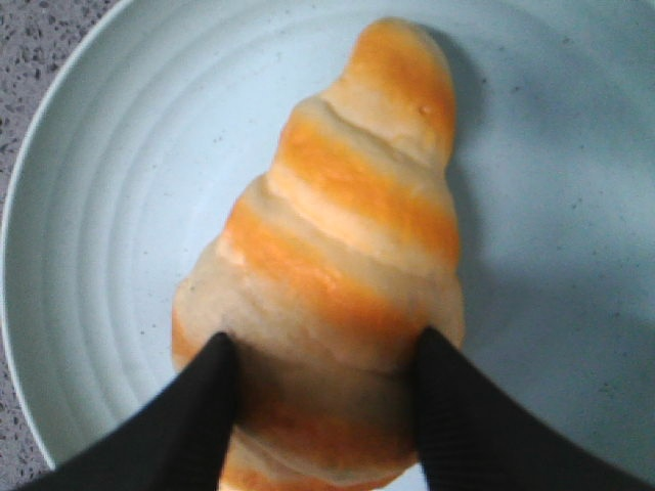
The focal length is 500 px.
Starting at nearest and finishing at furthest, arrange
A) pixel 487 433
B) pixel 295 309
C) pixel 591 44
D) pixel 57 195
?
pixel 487 433, pixel 295 309, pixel 591 44, pixel 57 195

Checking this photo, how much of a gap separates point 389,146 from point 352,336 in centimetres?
4.1

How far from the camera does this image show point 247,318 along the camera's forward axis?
4.14 inches

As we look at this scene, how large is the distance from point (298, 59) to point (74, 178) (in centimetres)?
7.3

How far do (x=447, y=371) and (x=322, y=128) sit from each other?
0.185 feet

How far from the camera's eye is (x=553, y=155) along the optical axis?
13.7cm

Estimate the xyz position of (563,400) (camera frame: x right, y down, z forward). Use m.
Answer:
(0.066, 0.047, 0.143)

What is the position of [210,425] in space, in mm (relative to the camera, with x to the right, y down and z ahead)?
(-23, 36, 96)

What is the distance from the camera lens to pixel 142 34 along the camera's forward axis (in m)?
0.134

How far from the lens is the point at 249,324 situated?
0.344 feet

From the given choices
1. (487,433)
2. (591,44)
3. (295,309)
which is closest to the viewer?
(487,433)

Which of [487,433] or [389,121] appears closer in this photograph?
[487,433]

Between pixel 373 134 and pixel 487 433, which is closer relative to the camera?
pixel 487 433

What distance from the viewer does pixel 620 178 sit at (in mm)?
132

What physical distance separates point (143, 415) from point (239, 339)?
27mm

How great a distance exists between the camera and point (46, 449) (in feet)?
0.486

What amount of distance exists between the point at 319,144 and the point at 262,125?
1.76 inches

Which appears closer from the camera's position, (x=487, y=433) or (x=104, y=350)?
(x=487, y=433)

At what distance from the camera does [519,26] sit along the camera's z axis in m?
0.129

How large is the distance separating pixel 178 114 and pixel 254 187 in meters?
0.049

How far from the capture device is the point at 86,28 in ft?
0.494

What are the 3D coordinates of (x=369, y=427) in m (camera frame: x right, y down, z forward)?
(0.008, 0.038, 0.100)

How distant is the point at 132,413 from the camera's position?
0.269 feet
